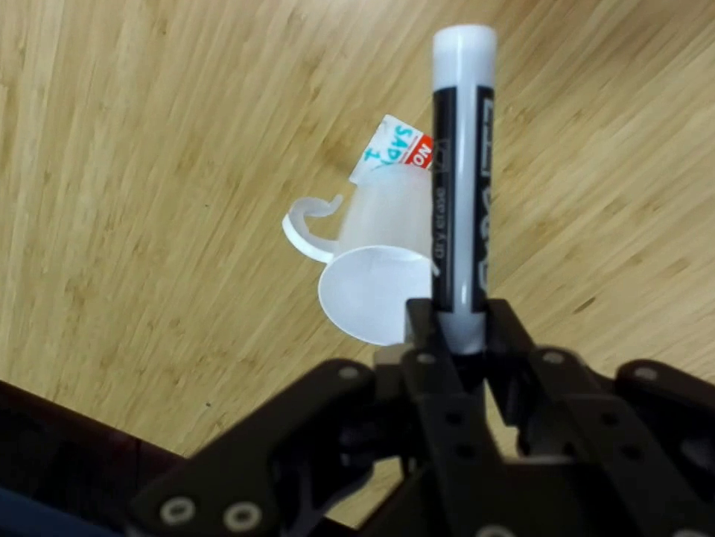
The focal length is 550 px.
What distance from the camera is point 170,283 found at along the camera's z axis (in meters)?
0.425

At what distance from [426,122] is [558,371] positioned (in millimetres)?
205

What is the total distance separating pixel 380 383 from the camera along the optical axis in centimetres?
12.6

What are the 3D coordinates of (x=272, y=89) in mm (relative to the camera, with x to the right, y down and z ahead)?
(-46, -98, 302)

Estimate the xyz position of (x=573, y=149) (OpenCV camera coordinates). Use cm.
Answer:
(11.7, -6.5, 29.7)

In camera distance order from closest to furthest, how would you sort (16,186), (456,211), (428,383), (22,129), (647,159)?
(428,383), (456,211), (647,159), (22,129), (16,186)

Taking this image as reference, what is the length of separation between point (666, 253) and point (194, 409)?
440 mm

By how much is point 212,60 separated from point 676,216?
0.278 metres

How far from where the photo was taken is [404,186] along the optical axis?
1.000ft

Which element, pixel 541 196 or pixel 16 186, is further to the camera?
pixel 16 186

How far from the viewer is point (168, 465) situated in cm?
110.0

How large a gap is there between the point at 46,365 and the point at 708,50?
22.64 inches

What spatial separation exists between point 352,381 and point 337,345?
13.11 inches

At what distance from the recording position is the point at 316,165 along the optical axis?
0.329m

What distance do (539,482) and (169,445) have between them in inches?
23.27

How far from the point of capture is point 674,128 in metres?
0.282

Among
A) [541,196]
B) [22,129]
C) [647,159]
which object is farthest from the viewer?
[22,129]

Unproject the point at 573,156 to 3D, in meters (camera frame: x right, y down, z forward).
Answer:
(0.119, -0.062, 0.300)

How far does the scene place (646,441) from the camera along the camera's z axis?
0.302 ft

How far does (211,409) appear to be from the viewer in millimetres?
544

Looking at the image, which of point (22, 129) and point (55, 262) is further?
point (55, 262)

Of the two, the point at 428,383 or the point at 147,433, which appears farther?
the point at 147,433

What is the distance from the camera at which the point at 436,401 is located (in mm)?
103
